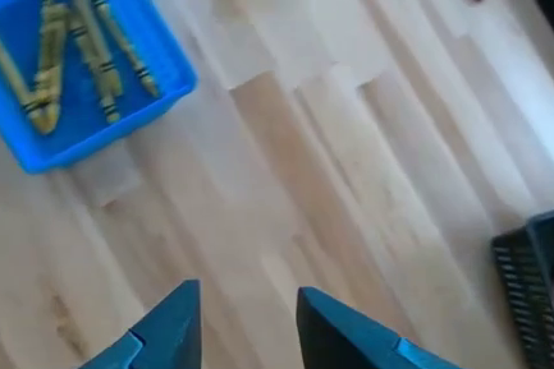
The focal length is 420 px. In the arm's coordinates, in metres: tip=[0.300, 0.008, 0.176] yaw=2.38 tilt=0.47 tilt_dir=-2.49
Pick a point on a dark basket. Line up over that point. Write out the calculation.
Dark basket: pixel (530, 248)
Going straight down, the gripper lands at: (213, 284)
Gap right in the image: about 0.212 m
Gap up in the image: about 0.025 m
Image right, in the arm's axes = (cos(yaw), sin(yaw)) = (cos(2.38), sin(2.38)) = (-0.724, 0.690)
Image up, in the arm's axes = (-sin(yaw), cos(yaw)) = (-0.690, -0.724)
Move = gap right * image right + gap up * image up = 0.212 * (-0.724, 0.690) + 0.025 * (-0.690, -0.724) = (-0.171, 0.128) m
Target = tip + move = (0.300, 0.008) + (-0.171, 0.128) = (0.129, 0.136) m
Length of the move = sqrt((-0.171)^2 + 0.128^2) = 0.214 m
Lined up already (within 0.02 m)? 0.214 >= 0.02, so no
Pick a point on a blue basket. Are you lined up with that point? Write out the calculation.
Blue basket: pixel (160, 51)
Going straight down, the gripper lands at: (213, 284)
Gap right in the image: about -0.038 m
Gap up in the image: about 0.149 m
Image right, in the arm's axes = (cos(yaw), sin(yaw)) = (cos(2.38), sin(2.38)) = (-0.724, 0.690)
Image up, in the arm's axes = (-sin(yaw), cos(yaw)) = (-0.690, -0.724)
Move = gap right * image right + gap up * image up = -0.038 * (-0.724, 0.690) + 0.149 * (-0.690, -0.724) = (-0.075, -0.134) m
Target = tip + move = (0.300, 0.008) + (-0.075, -0.134) = (0.225, -0.126) m
Length of the move = sqrt((-0.075)^2 + (-0.134)^2) = 0.154 m
Lined up (within 0.02 m)? 0.154 >= 0.02, so no
